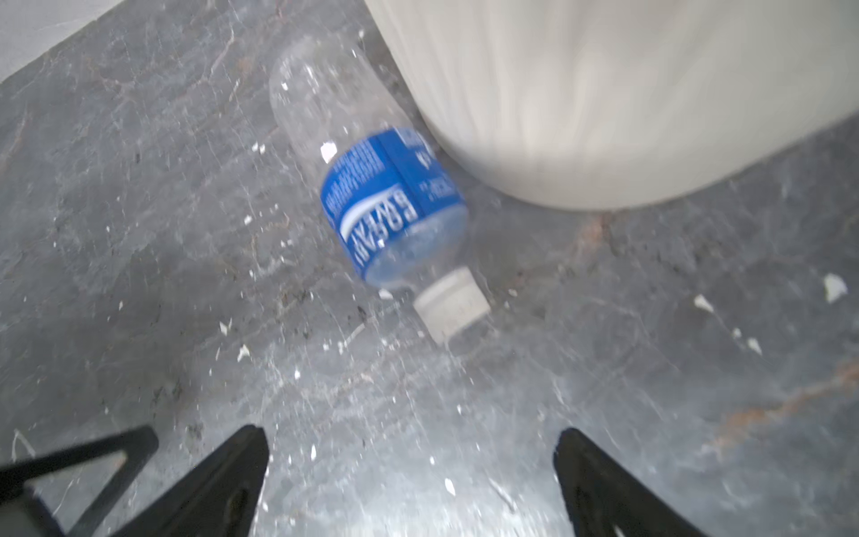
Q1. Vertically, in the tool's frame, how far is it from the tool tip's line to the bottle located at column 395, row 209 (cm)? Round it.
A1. 5cm up

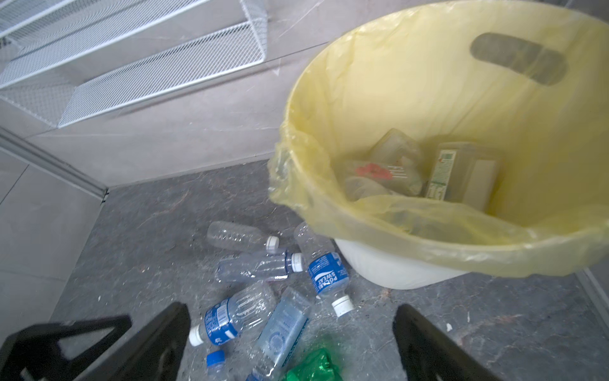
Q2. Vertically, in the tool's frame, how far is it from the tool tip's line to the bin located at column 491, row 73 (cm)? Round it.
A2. 9cm up

